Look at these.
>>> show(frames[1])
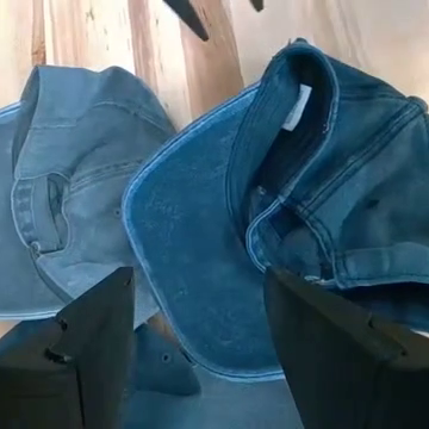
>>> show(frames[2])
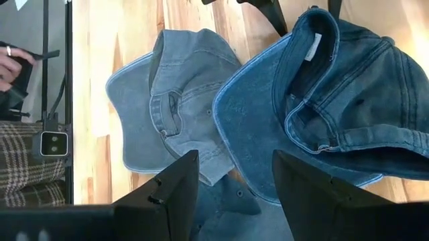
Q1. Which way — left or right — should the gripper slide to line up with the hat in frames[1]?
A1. Left.

